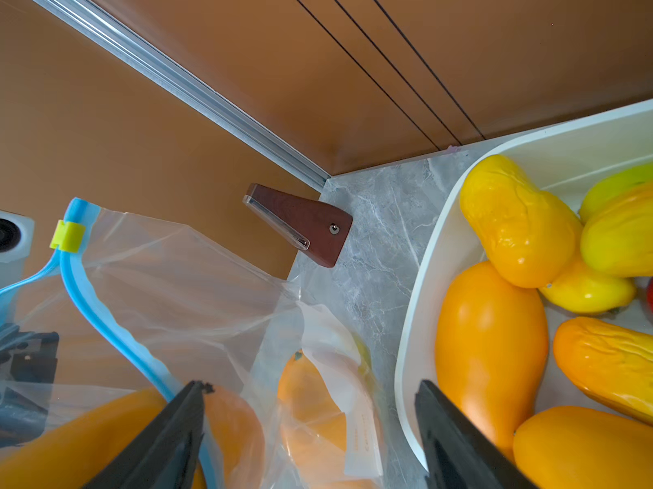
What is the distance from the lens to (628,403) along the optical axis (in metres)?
0.177

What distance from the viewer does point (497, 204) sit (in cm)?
22.7

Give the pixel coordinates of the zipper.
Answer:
(98, 313)

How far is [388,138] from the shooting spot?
1.636 ft

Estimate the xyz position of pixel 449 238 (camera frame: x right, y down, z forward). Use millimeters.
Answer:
(126, -7, 291)

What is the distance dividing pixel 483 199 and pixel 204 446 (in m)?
0.249

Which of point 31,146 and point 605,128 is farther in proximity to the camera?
point 31,146

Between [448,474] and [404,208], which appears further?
[404,208]

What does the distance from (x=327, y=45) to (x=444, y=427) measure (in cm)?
40.6

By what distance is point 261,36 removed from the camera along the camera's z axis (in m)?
0.383

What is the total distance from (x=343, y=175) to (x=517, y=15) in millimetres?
417

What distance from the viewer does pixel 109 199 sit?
0.505m

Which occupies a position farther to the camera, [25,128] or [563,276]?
[25,128]

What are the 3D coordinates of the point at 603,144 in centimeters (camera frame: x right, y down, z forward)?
(21.3, -7.3, 22.5)

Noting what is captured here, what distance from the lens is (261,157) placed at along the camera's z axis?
2.190 ft

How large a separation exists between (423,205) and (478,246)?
0.131 meters

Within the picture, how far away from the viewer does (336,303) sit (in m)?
0.491

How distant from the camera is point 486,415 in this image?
224mm
